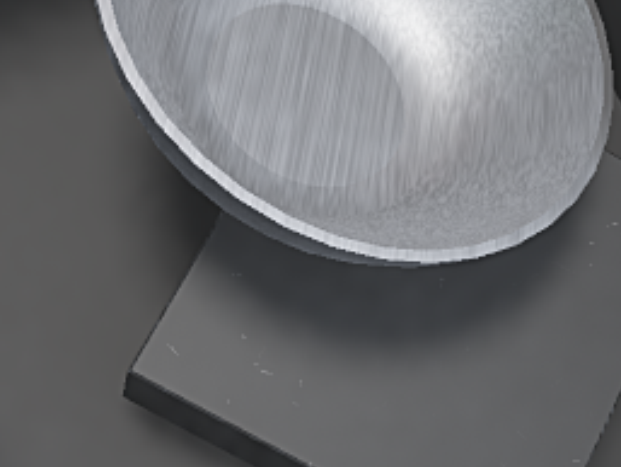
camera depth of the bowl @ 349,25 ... 44.7 centimetres
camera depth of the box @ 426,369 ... 43.3 centimetres
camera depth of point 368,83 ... 44.0 centimetres
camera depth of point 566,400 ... 43.6 centimetres
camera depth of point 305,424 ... 42.5 centimetres
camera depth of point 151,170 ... 48.9 centimetres
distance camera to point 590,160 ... 40.1 centimetres
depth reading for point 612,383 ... 43.9 centimetres
